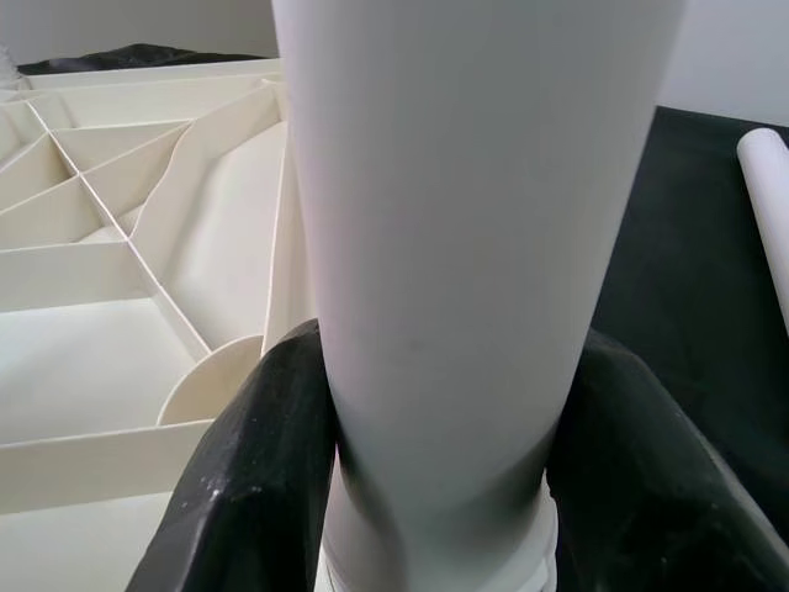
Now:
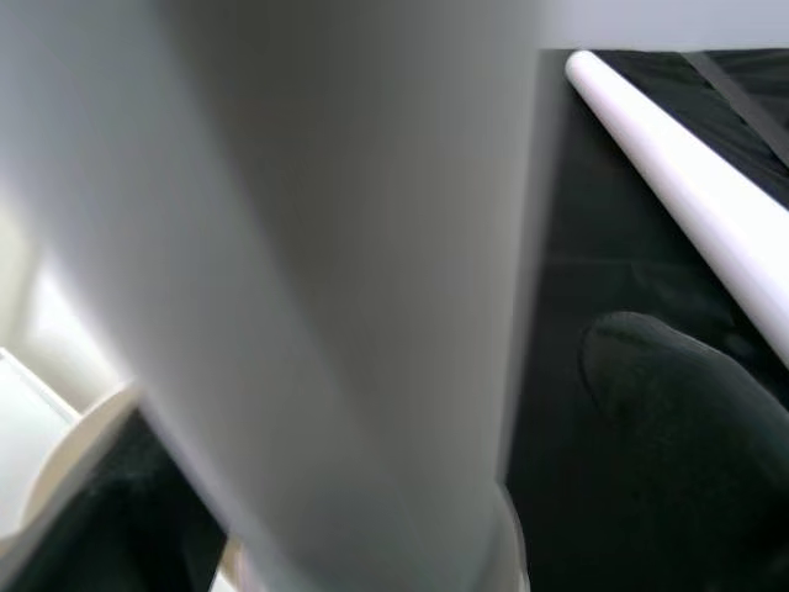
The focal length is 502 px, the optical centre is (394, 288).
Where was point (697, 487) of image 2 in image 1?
on the gripper
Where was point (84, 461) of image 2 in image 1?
on the gripper
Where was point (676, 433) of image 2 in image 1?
on the gripper
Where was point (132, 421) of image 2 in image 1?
on the gripper
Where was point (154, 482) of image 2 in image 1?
on the gripper
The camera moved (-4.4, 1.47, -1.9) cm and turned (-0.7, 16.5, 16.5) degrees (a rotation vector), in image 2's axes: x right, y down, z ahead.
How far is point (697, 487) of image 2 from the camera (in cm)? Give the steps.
In image 1: it moves with the camera, so can't triangulate
Estimated depth ≈ 6.6 cm
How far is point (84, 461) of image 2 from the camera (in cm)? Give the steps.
In image 1: it moves with the camera, so can't triangulate
Estimated depth ≈ 6.4 cm
